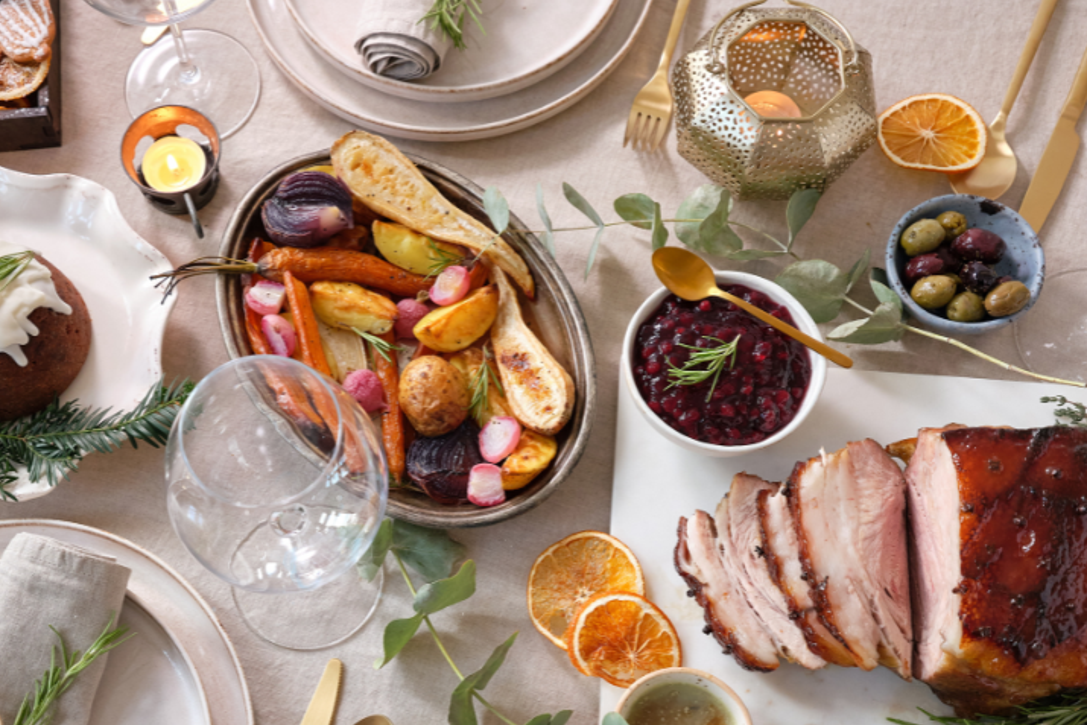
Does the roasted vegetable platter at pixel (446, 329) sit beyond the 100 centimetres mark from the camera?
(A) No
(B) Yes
A
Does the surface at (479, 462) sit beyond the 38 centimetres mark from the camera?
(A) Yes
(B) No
A
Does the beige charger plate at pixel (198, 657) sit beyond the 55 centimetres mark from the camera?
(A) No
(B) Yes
B
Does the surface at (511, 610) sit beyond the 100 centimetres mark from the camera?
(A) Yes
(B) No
B
